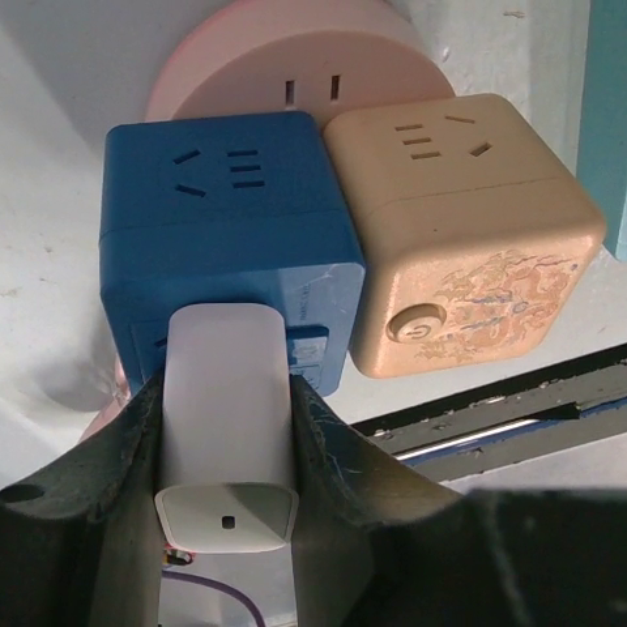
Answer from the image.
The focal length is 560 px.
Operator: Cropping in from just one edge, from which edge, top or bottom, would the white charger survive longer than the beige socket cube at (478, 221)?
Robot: top
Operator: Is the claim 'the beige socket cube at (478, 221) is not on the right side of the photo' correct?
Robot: no
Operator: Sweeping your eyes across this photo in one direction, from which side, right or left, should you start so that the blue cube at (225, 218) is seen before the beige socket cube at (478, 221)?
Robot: left
